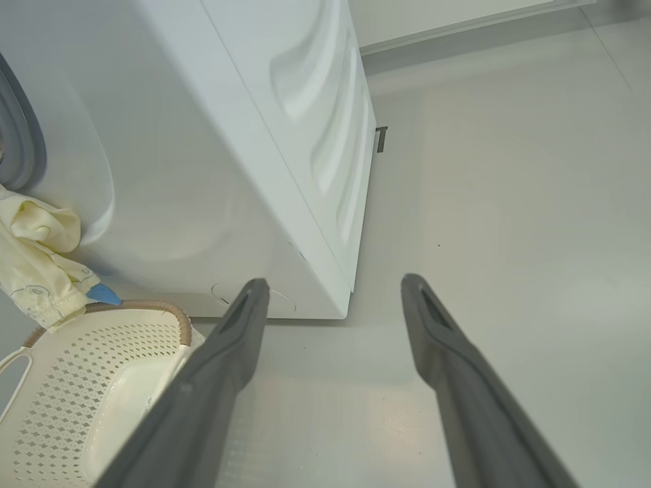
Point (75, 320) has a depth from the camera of 45cm.
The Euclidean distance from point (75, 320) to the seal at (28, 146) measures 26cm.
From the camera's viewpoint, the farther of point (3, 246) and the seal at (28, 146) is point (3, 246).
